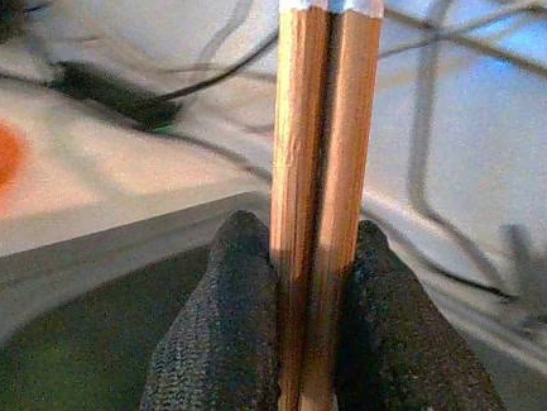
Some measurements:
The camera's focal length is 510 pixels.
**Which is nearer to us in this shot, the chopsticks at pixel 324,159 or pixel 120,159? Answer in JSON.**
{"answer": "chopsticks at pixel 324,159"}

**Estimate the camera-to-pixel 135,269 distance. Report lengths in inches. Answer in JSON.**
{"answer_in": 11.9}

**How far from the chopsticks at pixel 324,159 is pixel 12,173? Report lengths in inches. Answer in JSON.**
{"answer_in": 11.3}

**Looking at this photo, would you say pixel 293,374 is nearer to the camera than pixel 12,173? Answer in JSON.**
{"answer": true}

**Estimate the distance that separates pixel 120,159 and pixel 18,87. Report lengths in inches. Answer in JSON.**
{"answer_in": 6.5}

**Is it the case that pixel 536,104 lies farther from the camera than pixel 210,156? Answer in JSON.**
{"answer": false}

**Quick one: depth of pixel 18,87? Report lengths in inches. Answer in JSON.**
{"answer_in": 20.1}

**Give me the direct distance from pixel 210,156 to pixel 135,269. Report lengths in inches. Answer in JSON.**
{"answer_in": 10.4}

